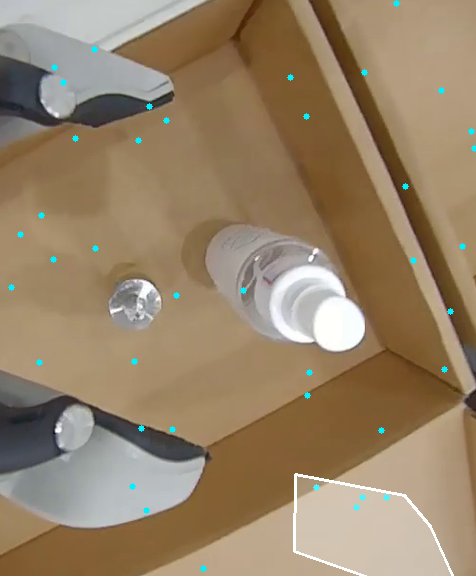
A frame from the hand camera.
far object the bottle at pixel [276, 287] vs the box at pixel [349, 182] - the box
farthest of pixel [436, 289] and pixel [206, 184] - pixel [206, 184]
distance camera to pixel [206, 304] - 264 millimeters
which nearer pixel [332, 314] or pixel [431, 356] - pixel [332, 314]
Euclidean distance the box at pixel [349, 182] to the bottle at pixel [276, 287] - 94 millimeters
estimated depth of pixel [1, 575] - 252 millimeters
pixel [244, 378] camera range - 276 millimeters
